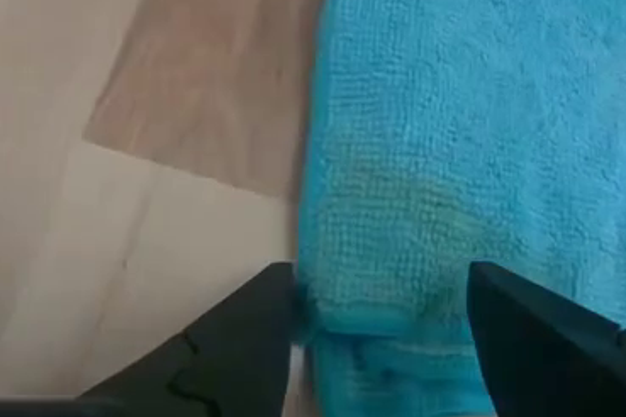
In the wrist view, the vertical jog that puts the tool tip in line with the blue towel near [591, 99] is 2.6 cm up.
For the fingertips to be even with the blue towel near [591, 99], the arm must advance 5.3 cm.
Relative to the jaws, the side-to-side position of the blue towel near [591, 99] is 6.1 cm right.
